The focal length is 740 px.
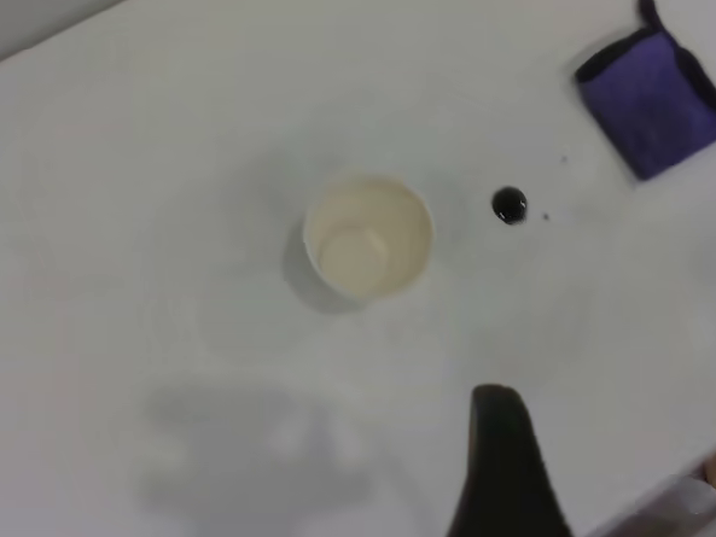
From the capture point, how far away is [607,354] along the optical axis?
62.2cm

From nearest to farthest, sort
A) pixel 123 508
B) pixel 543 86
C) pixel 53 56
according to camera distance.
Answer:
1. pixel 123 508
2. pixel 53 56
3. pixel 543 86

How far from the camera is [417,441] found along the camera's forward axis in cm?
59.0

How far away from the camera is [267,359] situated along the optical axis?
1.927 ft

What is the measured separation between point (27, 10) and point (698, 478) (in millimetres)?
665

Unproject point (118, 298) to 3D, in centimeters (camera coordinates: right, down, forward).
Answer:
(-18.6, 2.4, 58.2)

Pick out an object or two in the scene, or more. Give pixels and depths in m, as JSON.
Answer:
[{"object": "cup", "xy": [367, 238], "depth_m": 0.606}]

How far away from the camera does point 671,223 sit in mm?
650

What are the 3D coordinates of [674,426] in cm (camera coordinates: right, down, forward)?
(26.4, 13.3, 61.8)

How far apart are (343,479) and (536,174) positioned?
12.00 inches

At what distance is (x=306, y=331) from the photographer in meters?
0.594

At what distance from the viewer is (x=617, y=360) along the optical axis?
2.042 feet

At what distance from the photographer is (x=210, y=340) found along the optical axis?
1.917 ft

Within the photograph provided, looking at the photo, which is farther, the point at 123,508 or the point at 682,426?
the point at 682,426

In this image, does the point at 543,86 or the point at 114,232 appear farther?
the point at 543,86

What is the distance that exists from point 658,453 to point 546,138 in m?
0.283

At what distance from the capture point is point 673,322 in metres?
0.634

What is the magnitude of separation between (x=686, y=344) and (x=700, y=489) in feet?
0.393
